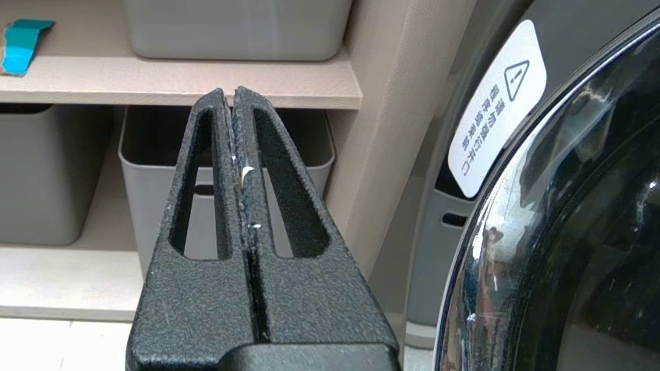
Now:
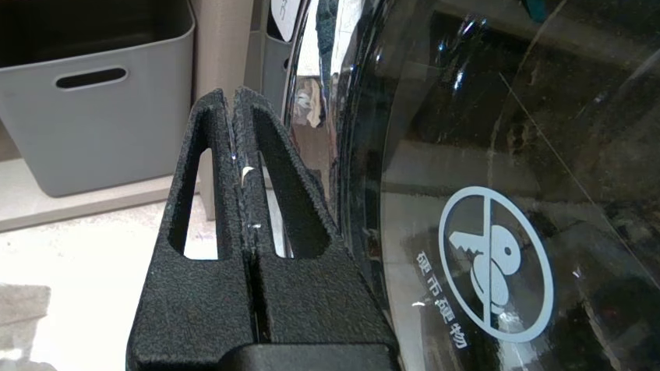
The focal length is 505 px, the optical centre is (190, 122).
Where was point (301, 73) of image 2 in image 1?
[483, 233]
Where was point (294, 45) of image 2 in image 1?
[478, 204]
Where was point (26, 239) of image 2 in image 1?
[119, 335]
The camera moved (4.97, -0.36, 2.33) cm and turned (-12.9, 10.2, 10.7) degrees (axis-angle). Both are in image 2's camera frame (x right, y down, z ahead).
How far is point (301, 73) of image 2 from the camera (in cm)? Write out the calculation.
Match in image 1: (483, 233)
Lens distortion: small
Without the rotation = (483, 233) rotated by (12.9, -10.2, -10.7) degrees = (374, 71)
Shift in x = 374 - 301 = 73 px
Pixels from centre = 374 - 190 = 184 px
Depth = (focal length · move right - pixels from centre · move ahead) / shift = (505 · 4.97 - 184 · 2.33) / 73 = (2509.85 - 428.72) / 73 = 2081.13 / 73 = 28.5 cm
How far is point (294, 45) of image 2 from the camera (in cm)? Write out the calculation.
Match in image 1: (478, 204)
Lens distortion: small
Without the rotation = (478, 204) rotated by (12.9, -10.2, -10.7) degrees = (368, 45)
Shift in x = 368 - 294 = 74 px
Pixels from centre = 368 - 190 = 178 px
Depth = (focal length · move right - pixels from centre · move ahead) / shift = (505 · 4.97 - 178 · 2.33) / 74 = (2509.85 - 414.74) / 74 = 2095.11 / 74 = 28.3 cm
